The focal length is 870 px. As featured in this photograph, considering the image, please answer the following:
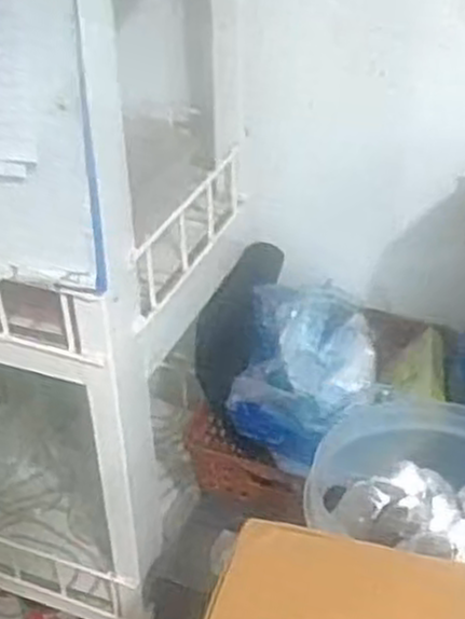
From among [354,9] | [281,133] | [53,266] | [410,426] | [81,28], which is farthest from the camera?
[281,133]

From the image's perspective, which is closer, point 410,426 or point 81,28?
point 81,28

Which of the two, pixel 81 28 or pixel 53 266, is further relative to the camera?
pixel 53 266

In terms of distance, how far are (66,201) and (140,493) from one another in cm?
28.3

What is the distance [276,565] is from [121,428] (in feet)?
0.642

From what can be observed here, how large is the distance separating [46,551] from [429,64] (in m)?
0.569

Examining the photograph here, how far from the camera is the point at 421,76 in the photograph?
0.798m

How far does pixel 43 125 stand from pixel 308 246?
1.513ft

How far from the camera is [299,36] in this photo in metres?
0.798

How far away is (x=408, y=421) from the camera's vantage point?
659mm

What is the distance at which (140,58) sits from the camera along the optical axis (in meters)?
0.845

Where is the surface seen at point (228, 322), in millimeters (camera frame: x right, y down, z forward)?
(-4, 13, 813)

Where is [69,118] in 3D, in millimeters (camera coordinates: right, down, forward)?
(-91, -105, 492)

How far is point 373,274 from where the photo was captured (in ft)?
2.981

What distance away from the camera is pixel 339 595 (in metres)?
0.483

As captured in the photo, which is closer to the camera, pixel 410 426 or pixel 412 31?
pixel 410 426

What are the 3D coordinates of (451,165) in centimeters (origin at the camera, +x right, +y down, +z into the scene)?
(19.9, -12.9, 83.5)

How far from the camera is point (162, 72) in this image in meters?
0.859

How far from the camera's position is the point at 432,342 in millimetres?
838

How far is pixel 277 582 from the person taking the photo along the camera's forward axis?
0.488m

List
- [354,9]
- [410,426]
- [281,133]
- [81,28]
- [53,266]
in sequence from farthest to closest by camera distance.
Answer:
[281,133] > [354,9] > [410,426] > [53,266] > [81,28]

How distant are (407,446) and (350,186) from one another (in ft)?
1.004

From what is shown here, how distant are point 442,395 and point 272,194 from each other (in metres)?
0.278
